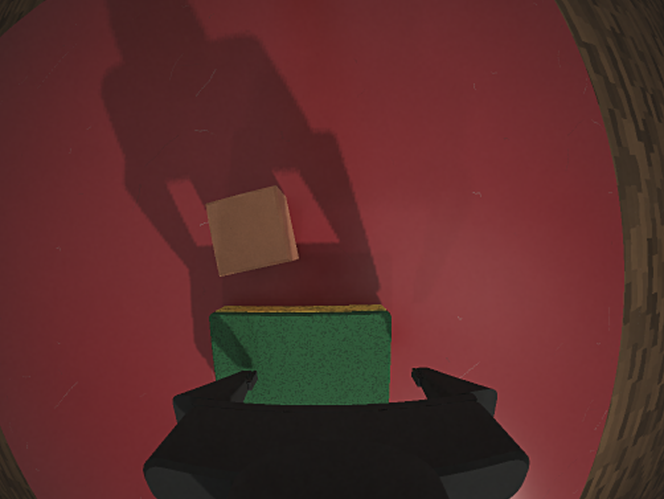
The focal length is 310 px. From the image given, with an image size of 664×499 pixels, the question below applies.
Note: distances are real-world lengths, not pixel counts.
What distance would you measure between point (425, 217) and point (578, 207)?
13.3 cm

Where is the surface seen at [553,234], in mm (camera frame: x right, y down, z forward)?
(159, -11, 181)

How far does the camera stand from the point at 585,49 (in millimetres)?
912

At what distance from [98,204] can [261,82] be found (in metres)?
0.145

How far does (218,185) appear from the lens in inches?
7.06

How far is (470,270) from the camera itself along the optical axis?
0.592 feet

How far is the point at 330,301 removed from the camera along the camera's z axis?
0.591ft

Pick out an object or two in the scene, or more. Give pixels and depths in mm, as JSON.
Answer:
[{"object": "cube", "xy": [251, 230], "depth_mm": 142}, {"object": "sponge", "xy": [306, 352], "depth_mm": 156}]

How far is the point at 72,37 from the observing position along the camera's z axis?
177 mm

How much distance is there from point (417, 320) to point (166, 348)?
0.166 metres

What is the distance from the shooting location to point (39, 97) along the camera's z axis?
17.7 cm

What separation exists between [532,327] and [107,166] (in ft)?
1.075

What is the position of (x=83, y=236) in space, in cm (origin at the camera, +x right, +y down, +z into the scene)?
(-18.6, -1.1, 17.9)

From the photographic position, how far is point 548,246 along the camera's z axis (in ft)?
0.593

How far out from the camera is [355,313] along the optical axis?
0.157m
